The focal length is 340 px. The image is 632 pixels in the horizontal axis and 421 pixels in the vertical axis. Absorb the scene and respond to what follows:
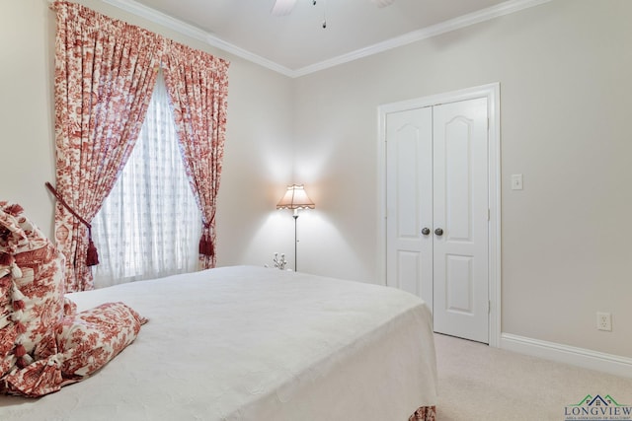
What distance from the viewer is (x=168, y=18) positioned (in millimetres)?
2939

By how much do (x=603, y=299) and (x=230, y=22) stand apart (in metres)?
3.70

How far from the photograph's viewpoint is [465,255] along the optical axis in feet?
9.99

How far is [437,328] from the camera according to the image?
10.5 ft

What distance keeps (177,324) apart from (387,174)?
2.66 meters

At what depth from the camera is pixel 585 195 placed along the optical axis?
2.49 m

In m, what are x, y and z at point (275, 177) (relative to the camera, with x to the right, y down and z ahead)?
(-0.48, -0.38, 4.02)

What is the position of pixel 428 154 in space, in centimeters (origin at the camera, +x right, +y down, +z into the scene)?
(107, -54, 326)

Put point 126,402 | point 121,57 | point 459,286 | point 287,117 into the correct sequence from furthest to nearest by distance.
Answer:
point 287,117 → point 459,286 → point 121,57 → point 126,402

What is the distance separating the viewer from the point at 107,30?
2.52 metres

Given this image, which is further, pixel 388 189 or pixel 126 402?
pixel 388 189

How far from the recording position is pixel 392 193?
3.49 metres

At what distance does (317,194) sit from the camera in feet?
13.4

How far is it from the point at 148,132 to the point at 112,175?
505 millimetres

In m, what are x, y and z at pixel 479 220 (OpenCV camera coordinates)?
(1.42, 0.09, 2.97)

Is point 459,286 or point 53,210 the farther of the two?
point 459,286

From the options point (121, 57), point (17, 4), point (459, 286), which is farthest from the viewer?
point (459, 286)

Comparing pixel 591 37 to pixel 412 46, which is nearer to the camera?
pixel 591 37

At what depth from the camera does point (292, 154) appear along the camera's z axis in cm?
426

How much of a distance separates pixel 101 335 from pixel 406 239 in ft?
9.33

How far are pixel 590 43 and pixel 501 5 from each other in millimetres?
735

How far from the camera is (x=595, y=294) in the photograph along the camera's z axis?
2.46 meters

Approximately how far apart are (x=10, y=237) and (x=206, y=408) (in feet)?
2.20
